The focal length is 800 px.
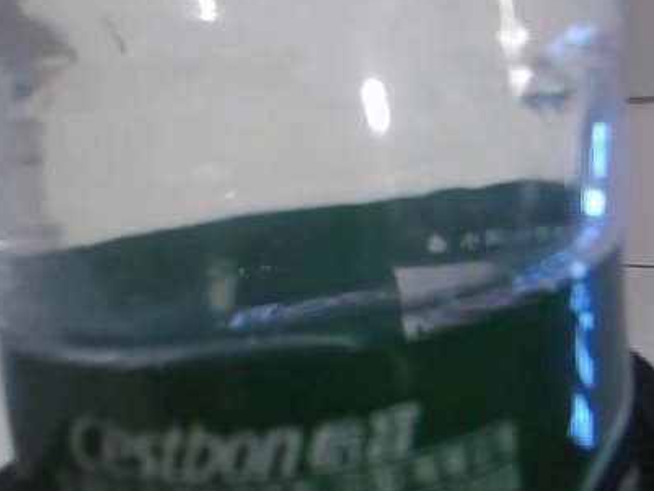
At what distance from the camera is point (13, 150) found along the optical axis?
318mm

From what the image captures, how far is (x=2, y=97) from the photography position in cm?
31.6

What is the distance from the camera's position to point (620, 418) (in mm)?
98

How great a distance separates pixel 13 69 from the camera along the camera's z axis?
31.7 cm

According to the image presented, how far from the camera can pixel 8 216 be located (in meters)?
0.321

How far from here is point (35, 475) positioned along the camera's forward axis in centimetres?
8.5
